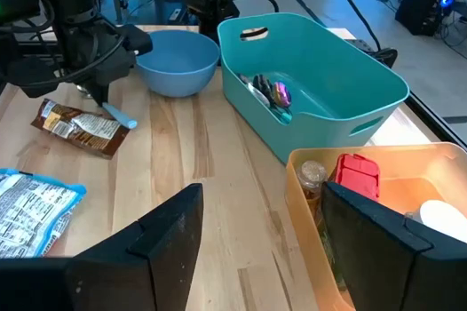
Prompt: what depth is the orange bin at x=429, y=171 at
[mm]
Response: About 425mm.

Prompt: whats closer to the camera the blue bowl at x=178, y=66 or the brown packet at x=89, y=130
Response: The brown packet.

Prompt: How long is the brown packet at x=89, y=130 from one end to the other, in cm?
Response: About 12.3cm.

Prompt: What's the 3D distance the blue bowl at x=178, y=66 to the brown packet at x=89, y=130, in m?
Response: About 0.204m.

